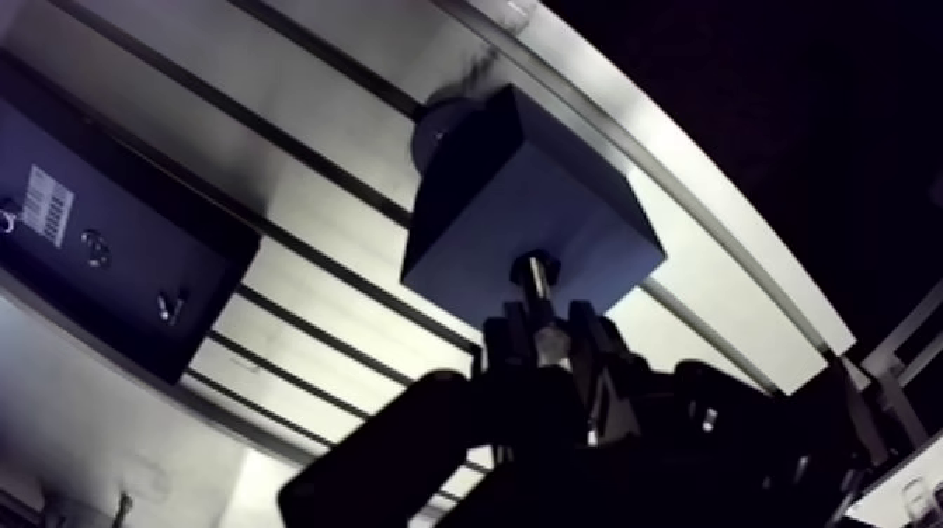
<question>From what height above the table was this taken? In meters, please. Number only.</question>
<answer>0.24</answer>
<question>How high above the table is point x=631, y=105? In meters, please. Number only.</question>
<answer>0.00</answer>
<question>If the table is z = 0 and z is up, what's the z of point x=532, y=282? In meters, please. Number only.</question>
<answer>0.08</answer>
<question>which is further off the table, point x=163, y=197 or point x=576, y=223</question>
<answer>point x=576, y=223</answer>
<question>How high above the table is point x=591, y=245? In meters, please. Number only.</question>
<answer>0.07</answer>
